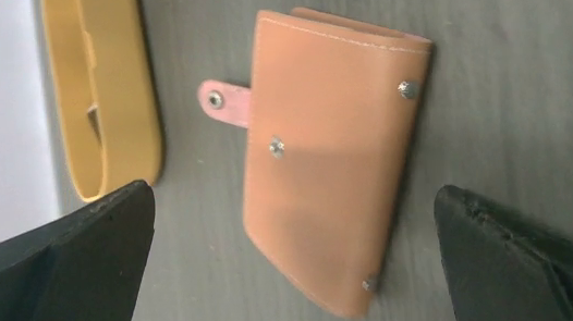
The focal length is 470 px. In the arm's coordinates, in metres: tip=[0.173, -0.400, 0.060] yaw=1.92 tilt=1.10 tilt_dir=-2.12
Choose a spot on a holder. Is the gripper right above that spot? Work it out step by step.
Holder: at (330, 161)
Spot straight below the gripper: (344, 184)
Offset right in the picture ≈ -0.007 m
Offset up in the picture ≈ 0.007 m
Picture right, in the arm's axes = (cos(yaw), sin(yaw)) = (cos(1.92), sin(1.92)) = (-0.342, 0.940)
Picture up, in the arm's axes = (-sin(yaw), cos(yaw)) = (-0.940, -0.342)
Move = offset right × picture right + offset up × picture up = -0.007 × (-0.342, 0.940) + 0.007 × (-0.940, -0.342) = (-0.004, -0.009) m
Target = tip + move = (0.173, -0.400) + (-0.004, -0.009) = (0.169, -0.409) m
Distance to move = √((-0.004)² + (-0.009)²) = 0.010 m
Lined up (within 0.02 m)? 0.010 < 0.02, so yes
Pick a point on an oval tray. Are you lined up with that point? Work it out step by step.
Oval tray: at (132, 58)
Spot straight below the gripper: (344, 184)
Offset right in the picture ≈ -0.206 m
Offset up in the picture ≈ 0.054 m
Picture right, in the arm's axes = (cos(yaw), sin(yaw)) = (cos(1.92), sin(1.92)) = (-0.342, 0.940)
Picture up, in the arm's axes = (-sin(yaw), cos(yaw)) = (-0.940, -0.342)
Move = offset right × picture right + offset up × picture up = -0.206 × (-0.342, 0.940) + 0.054 × (-0.940, -0.342) = (0.020, -0.212) m
Target = tip + move = (0.173, -0.400) + (0.020, -0.212) = (0.193, -0.612) m
Distance to move = √(0.020² + (-0.212)²) = 0.213 m
Lined up (within 0.02 m)? 0.213 ≥ 0.02, so no
